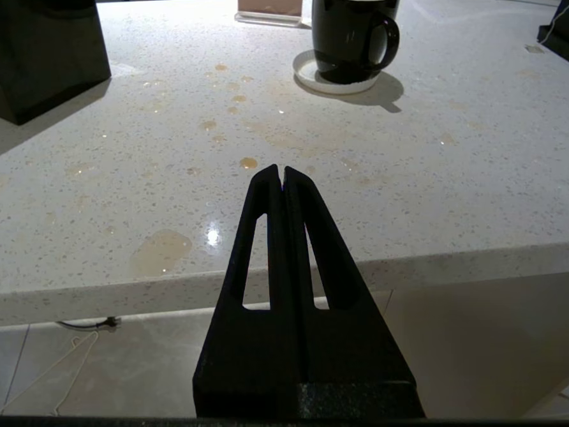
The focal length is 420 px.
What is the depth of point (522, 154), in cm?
38.5
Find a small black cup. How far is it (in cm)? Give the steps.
Location: (356, 0)
Endpoints: (312, 29), (398, 29)
Size in pixels = 398 - 312 = 86 px
Actual size ~ 9.3 cm
Depth = focal length * actual size / size in pixels = 420 * 9.3 / 86 = 45.4 cm
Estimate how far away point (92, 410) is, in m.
1.058
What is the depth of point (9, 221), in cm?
32.6
